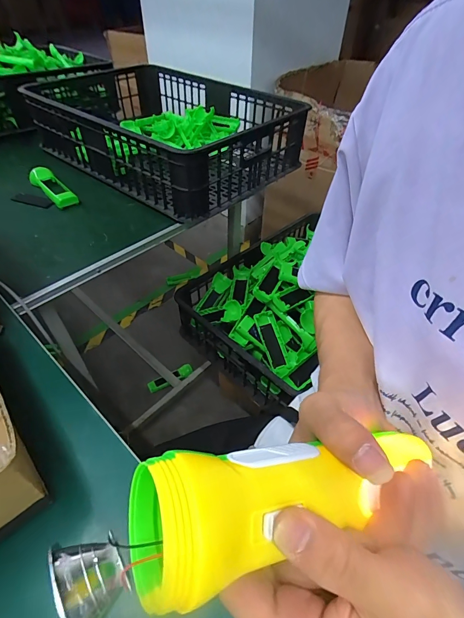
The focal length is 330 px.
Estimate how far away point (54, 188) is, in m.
0.67
